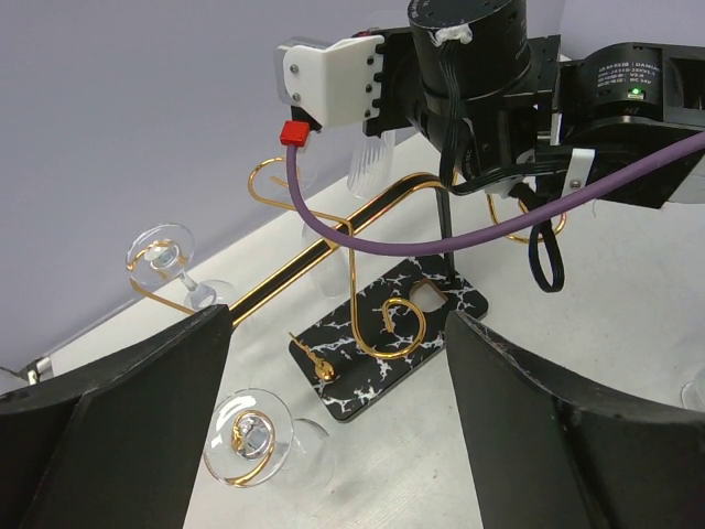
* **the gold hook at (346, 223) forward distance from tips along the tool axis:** 19.6 centimetres
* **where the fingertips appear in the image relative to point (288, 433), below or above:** above
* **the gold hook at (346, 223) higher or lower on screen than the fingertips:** higher
